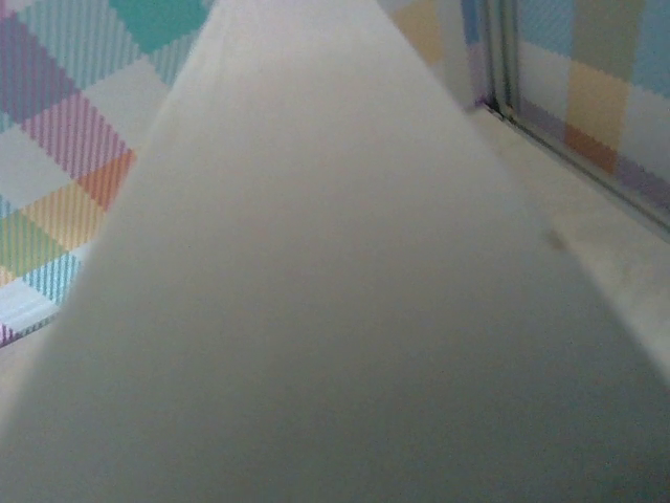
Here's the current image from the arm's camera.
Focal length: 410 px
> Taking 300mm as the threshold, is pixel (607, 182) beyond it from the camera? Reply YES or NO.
YES.
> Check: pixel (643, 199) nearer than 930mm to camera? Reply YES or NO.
YES.
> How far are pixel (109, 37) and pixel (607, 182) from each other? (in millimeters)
598mm.
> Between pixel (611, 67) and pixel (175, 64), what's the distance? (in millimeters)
490mm.
